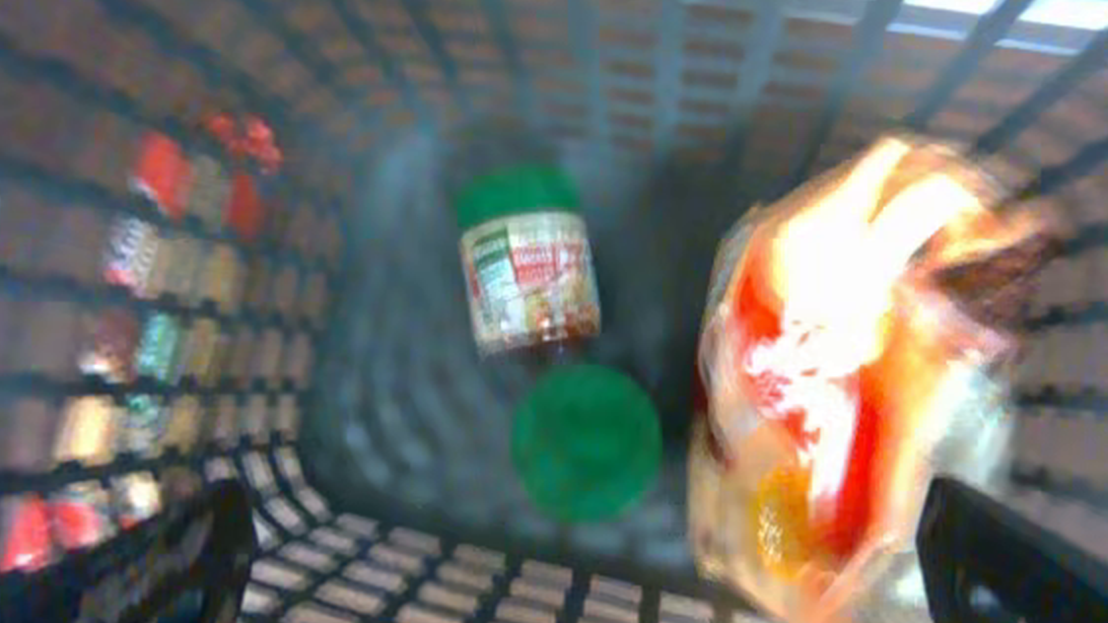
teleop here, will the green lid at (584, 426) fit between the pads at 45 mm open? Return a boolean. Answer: false
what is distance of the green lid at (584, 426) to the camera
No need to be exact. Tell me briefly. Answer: In this image, the depth of the green lid at (584, 426) is roughly 282 mm.
